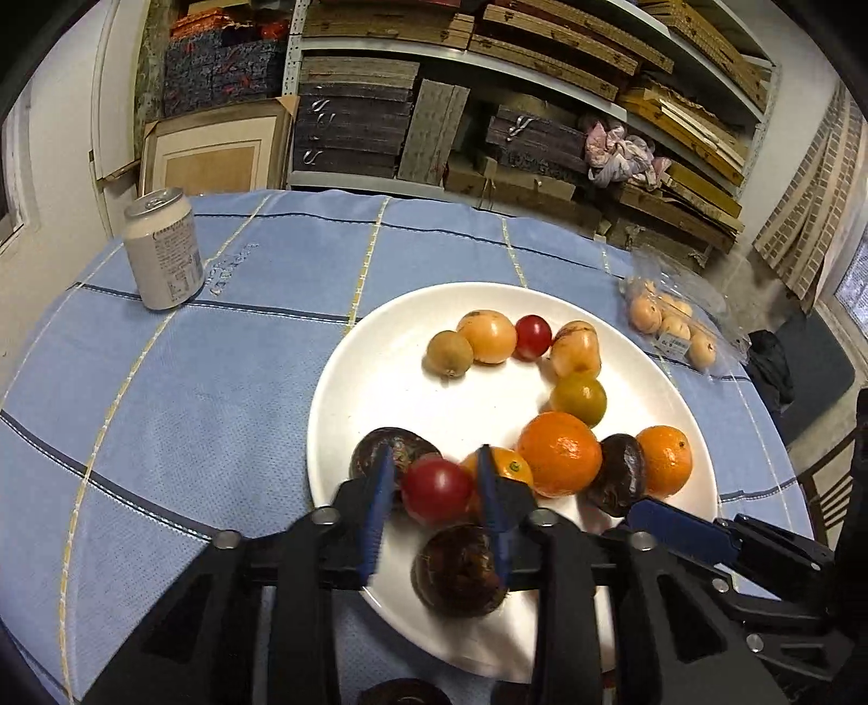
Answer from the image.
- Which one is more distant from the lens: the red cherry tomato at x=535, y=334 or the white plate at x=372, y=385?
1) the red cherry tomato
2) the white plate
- 1)
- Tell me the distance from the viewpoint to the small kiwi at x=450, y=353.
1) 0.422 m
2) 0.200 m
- 2)
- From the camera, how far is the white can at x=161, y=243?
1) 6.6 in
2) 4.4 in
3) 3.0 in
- 1)
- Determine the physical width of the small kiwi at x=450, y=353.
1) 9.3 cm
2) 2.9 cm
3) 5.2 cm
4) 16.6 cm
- 2)
